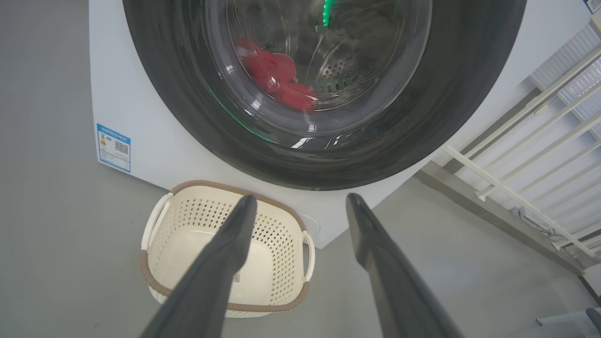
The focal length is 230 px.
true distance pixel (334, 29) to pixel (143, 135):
38.9 cm.
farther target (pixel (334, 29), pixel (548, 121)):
Pixel (548, 121).
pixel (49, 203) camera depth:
39.9 cm.
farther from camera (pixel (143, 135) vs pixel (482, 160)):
Pixel (482, 160).
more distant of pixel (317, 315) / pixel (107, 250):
Pixel (317, 315).
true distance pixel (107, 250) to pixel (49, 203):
14.3 cm.
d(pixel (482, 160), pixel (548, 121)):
37.4 cm.
